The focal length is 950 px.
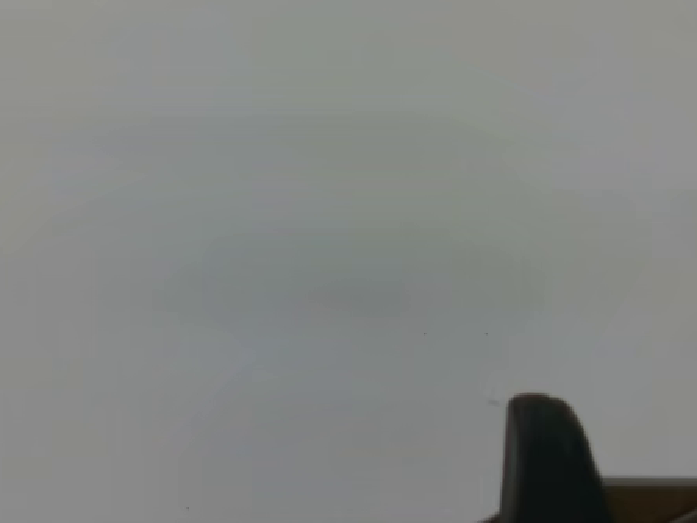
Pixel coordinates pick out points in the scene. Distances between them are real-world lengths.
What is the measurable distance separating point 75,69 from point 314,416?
253 millimetres

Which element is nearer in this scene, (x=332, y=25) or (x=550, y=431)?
(x=550, y=431)

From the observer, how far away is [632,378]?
19.22 inches

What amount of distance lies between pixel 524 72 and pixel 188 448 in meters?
0.29

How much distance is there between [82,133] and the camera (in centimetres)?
54.6

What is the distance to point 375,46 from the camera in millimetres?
575

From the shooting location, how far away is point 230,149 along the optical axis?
0.54 meters

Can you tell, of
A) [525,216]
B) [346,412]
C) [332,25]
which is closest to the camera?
[346,412]

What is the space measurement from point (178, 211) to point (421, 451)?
0.18 metres

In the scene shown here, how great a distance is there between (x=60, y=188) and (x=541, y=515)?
1.564ft

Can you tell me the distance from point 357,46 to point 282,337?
0.629ft

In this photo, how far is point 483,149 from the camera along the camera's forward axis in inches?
21.47

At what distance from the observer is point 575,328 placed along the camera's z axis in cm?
49.9

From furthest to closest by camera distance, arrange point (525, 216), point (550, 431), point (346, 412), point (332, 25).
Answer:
point (332, 25) → point (525, 216) → point (346, 412) → point (550, 431)

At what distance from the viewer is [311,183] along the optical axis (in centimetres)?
53.5

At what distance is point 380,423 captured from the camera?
477 mm

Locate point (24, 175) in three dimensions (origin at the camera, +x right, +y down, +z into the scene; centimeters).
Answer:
(-17.9, -4.8, 53.4)

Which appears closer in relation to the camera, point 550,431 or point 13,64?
point 550,431

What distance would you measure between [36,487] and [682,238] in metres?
0.36

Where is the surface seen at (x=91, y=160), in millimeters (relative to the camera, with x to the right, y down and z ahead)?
(-144, -57, 539)

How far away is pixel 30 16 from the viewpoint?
0.58 metres

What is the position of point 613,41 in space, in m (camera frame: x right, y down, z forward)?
(0.161, -0.134, 0.579)

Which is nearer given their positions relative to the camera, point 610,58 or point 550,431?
point 550,431
